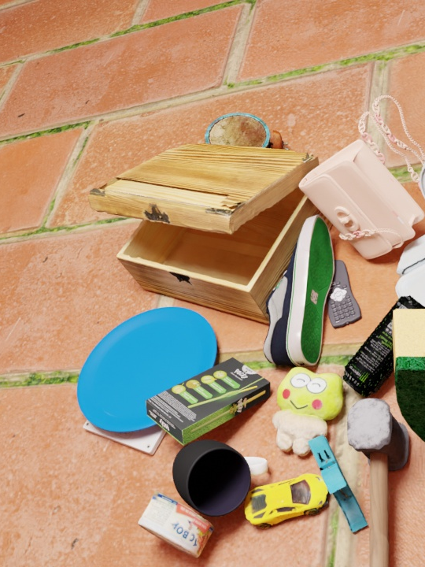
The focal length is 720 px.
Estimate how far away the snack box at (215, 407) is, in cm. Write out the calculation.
Edges: (158, 426), (260, 375)
Physical span: about 15.2 cm
Span in the image = sqrt((260 - 158)^2 + (426 - 375)^2) = 114 px
Distance = focal length * physical span / span in the image = 720 * 15.2 / 114 = 96.0 cm
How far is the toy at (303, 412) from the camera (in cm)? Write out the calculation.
Edges: (301, 366), (301, 456)
Physical span: about 11.6 cm
Span in the image = 456 - 366 = 90 px
Distance = focal length * physical span / span in the image = 720 * 11.6 / 90 = 92.8 cm
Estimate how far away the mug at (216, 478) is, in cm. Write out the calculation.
Edges: (172, 476), (251, 477)
Physical span: about 9.9 cm
Span in the image = sqrt((251 - 172)^2 + (477 - 476)^2) = 79 px
Distance = focal length * physical span / span in the image = 720 * 9.9 / 79 = 90.2 cm
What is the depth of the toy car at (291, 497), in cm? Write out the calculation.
Edges: (244, 512), (327, 489)
Physical span: about 10.5 cm
Span in the image = sqrt((327 - 244)^2 + (512 - 489)^2) = 86 px
Distance = focal length * physical span / span in the image = 720 * 10.5 / 86 = 87.9 cm
